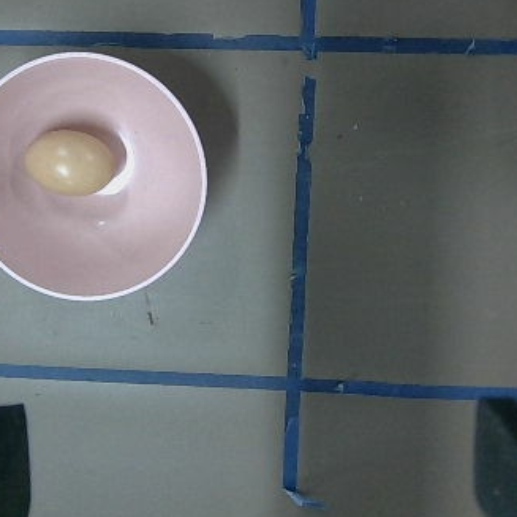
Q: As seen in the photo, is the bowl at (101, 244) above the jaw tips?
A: yes
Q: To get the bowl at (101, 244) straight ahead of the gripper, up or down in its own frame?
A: down
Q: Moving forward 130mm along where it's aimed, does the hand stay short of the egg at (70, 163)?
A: yes
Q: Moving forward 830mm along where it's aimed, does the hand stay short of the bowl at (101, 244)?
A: no
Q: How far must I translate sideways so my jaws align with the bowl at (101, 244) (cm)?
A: 7.2cm left
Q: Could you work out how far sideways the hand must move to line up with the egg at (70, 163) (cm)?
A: 8.9cm left
